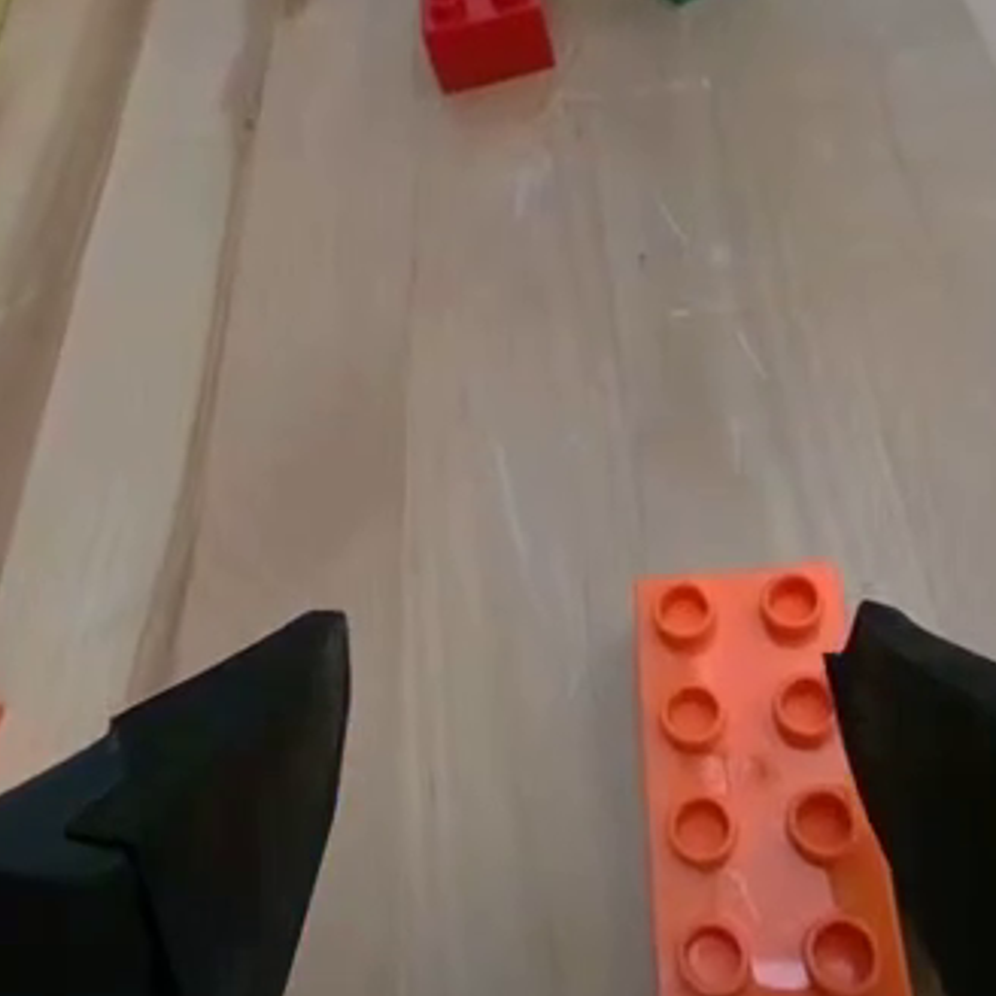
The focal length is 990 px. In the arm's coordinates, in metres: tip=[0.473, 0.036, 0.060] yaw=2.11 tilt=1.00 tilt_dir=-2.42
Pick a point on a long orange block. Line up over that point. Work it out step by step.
Long orange block: at (766, 791)
Spot straight below the gripper: (657, 761)
Offset right in the image ~ 0.015 m
Offset up in the image ~ -0.006 m
Image right, in the arm's axes = (cos(yaw), sin(yaw)) = (cos(2.11), sin(2.11)) = (-0.513, 0.858)
Image up, in the arm's axes = (-sin(yaw), cos(yaw)) = (-0.858, -0.513)
Move = offset right * image right + offset up * image up = 0.015 * (-0.513, 0.858) + (-0.006) * (-0.858, -0.513) = (-0.003, 0.016) m
New position = tip + move = (0.473, 0.036) + (-0.003, 0.016) = (0.470, 0.052) m
Distance to move = sqrt((-0.003)**2 + 0.016**2) = 0.016 m
Already lined up (within 0.02 m)? 0.016 < 0.02, so yes
